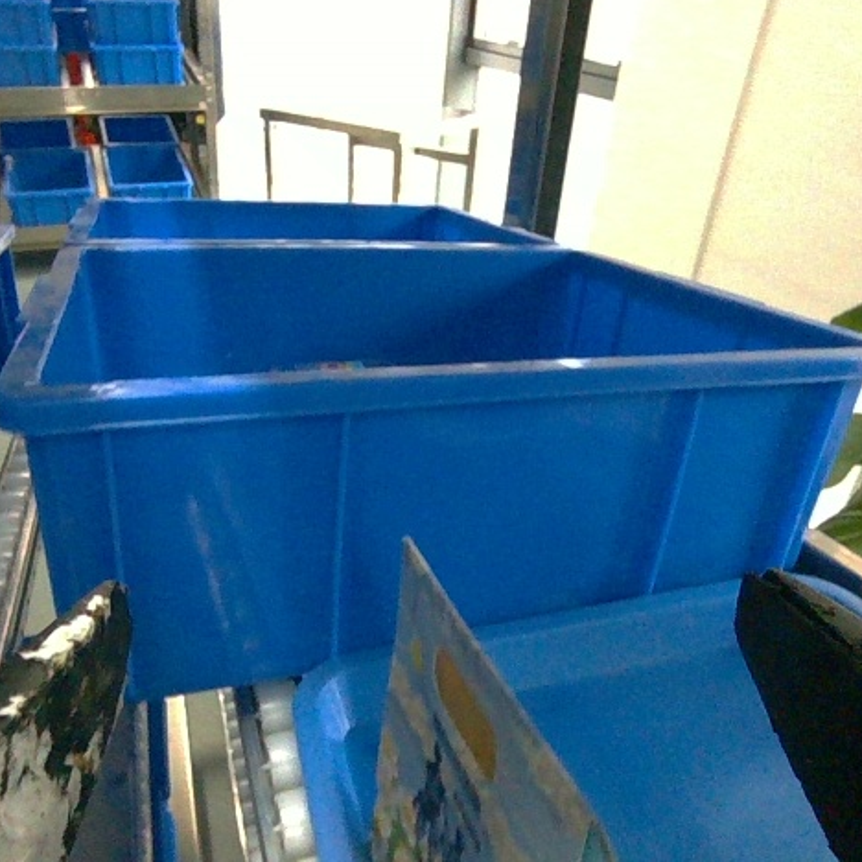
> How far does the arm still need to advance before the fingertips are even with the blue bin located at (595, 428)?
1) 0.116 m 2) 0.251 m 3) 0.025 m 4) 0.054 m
2)
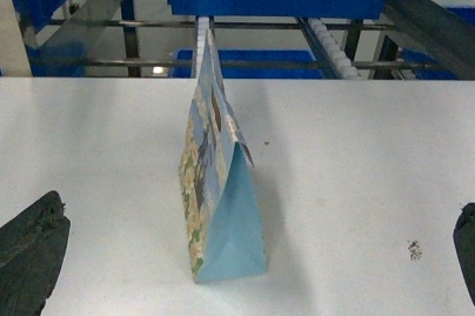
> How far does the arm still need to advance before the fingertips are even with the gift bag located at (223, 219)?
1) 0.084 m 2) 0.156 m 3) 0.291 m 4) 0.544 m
2)
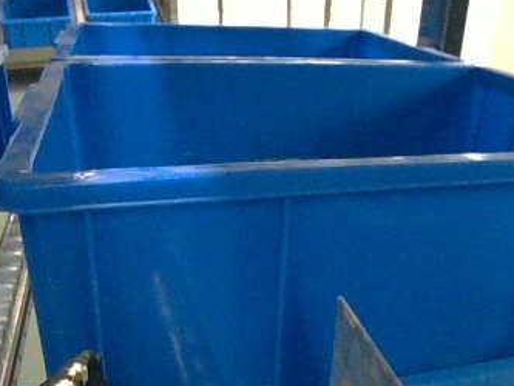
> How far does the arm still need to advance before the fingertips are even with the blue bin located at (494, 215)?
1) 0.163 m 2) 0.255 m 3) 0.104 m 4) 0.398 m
2)
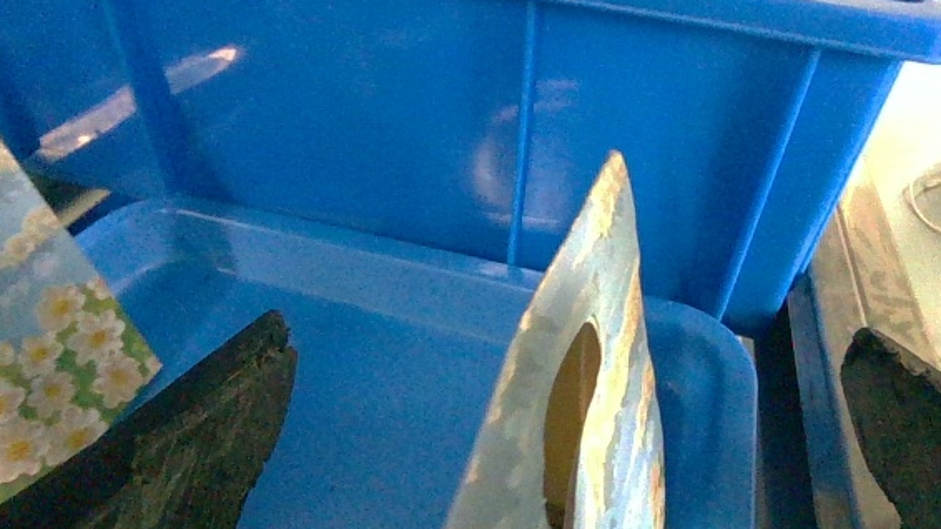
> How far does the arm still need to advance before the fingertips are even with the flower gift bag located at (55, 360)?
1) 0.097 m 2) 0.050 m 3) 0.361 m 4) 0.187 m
1)
